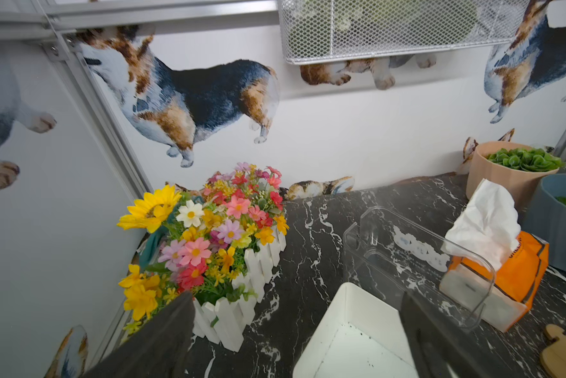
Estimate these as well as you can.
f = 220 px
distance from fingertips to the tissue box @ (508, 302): 37 cm.
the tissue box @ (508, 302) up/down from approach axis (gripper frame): Down: 19 cm.
